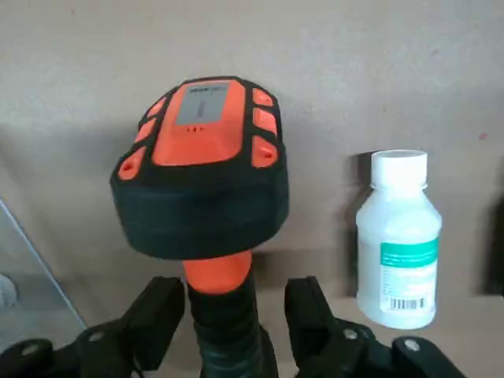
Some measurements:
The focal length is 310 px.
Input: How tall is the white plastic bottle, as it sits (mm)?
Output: Approx. 44 millimeters
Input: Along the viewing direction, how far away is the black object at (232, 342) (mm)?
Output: Approx. 137 millimeters
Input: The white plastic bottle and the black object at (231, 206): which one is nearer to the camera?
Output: The black object
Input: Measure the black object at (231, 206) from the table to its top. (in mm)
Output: Approx. 96 millimeters
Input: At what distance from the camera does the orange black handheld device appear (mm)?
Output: Approx. 99 millimeters
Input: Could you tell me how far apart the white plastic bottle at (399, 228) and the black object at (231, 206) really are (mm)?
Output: Approx. 107 millimeters
